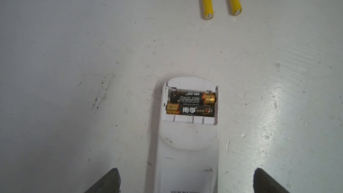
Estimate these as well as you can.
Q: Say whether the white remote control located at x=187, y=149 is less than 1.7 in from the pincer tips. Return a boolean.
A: True
